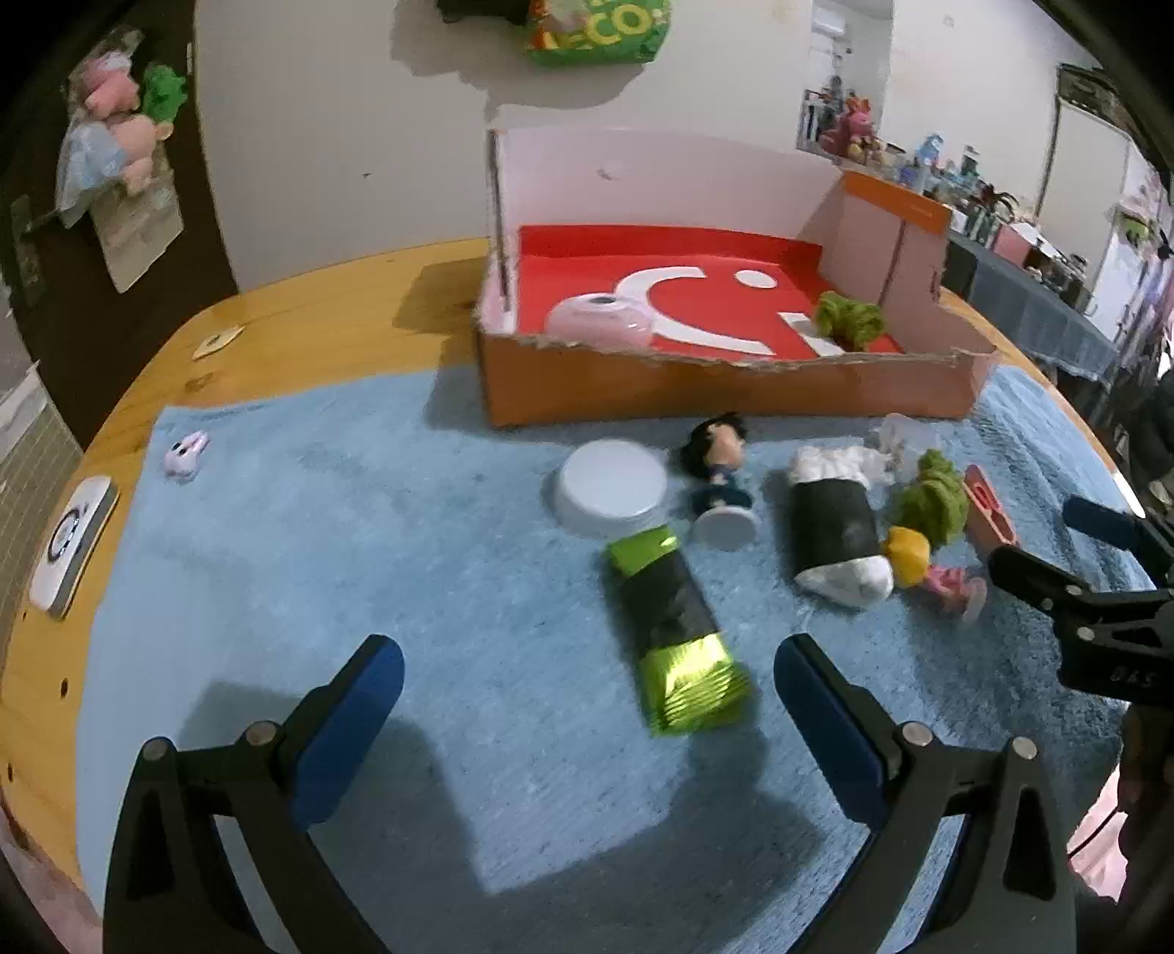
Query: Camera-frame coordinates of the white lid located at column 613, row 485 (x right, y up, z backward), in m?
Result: (0.009, 0.008, -0.149)
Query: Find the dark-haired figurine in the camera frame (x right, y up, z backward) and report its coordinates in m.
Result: (0.045, 0.020, -0.155)
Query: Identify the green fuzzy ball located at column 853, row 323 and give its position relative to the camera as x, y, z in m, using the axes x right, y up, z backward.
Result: (0.158, 0.111, -0.218)
